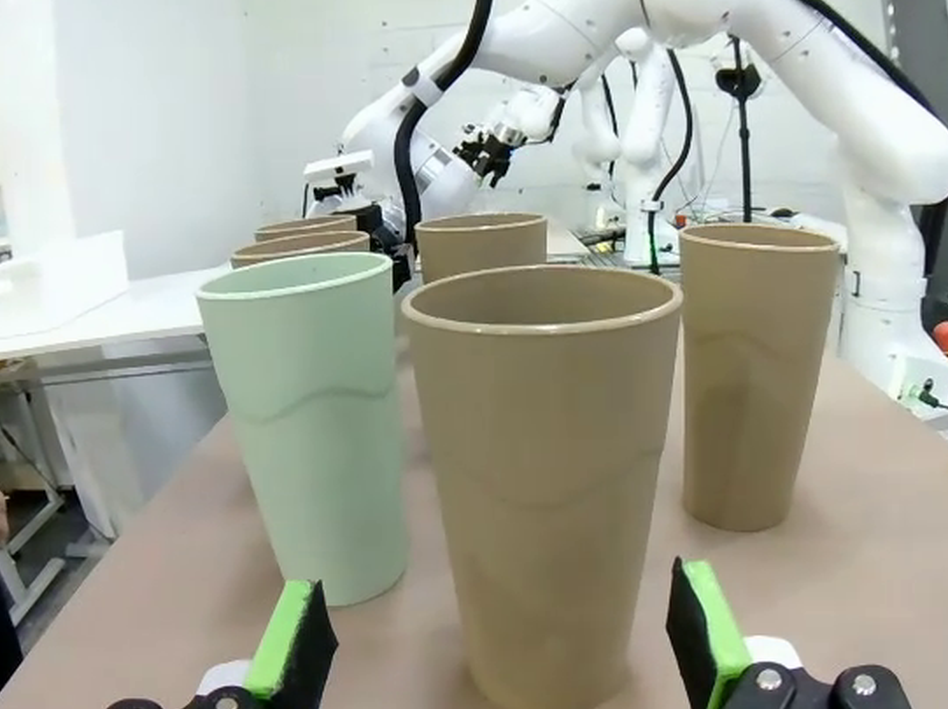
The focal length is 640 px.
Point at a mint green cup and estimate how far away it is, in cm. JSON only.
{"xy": [300, 329], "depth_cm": 24.0}
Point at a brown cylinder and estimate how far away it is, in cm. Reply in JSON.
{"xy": [475, 242], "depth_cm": 37.1}
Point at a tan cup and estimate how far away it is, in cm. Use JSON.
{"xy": [545, 365], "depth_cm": 15.9}
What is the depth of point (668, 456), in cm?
41.6
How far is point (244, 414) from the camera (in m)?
0.26
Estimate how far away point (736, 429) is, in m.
0.30
